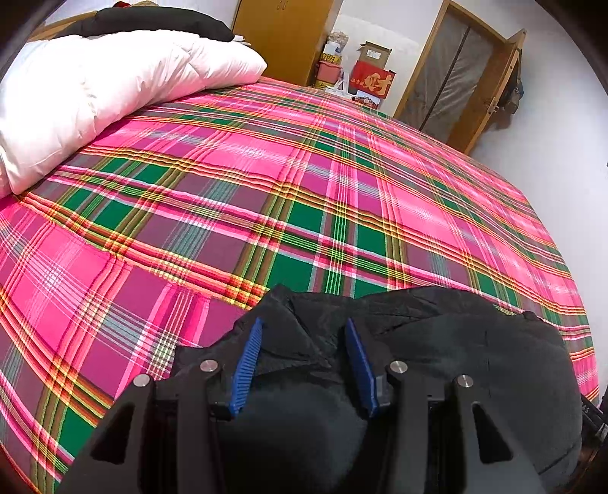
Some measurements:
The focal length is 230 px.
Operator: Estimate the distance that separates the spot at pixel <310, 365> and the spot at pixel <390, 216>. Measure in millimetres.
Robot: 235 mm
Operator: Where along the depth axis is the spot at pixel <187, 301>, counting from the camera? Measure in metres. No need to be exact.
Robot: 0.16 m
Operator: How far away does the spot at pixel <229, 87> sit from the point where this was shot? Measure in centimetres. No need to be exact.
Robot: 58 cm
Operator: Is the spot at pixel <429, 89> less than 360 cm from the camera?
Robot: yes
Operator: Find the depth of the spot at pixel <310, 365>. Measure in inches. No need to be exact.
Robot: 4 in
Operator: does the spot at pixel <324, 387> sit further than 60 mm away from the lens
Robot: yes
